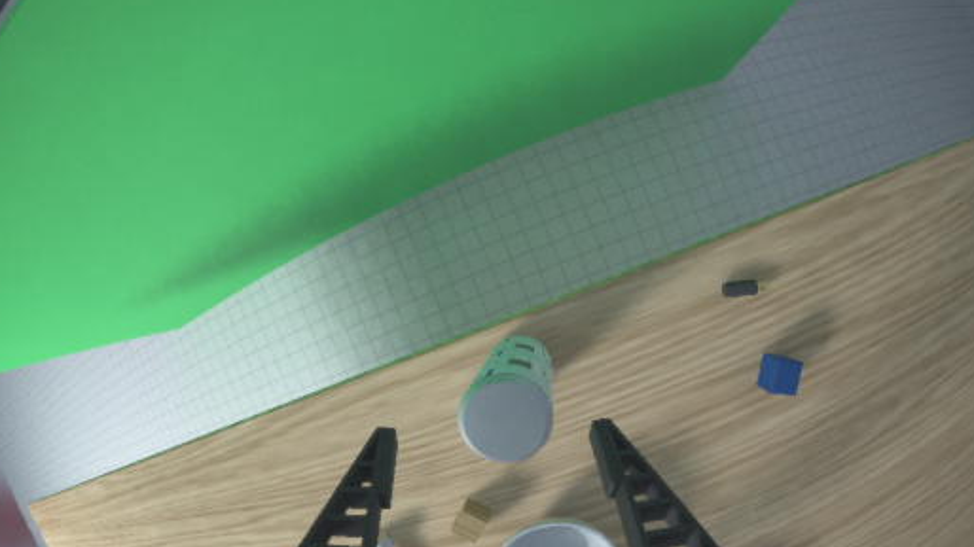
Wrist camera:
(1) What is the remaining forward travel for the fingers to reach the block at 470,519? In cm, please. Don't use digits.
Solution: Thirteen centimetres
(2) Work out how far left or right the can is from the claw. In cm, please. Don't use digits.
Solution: Right two centimetres
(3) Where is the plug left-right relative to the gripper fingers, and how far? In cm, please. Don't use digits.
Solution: Right twenty-two centimetres
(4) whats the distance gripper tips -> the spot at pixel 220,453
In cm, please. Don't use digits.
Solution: Forty-five centimetres
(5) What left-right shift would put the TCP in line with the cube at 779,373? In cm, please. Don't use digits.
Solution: Right twenty-five centimetres
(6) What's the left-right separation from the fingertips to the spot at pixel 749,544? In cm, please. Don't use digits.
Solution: Right twenty-nine centimetres
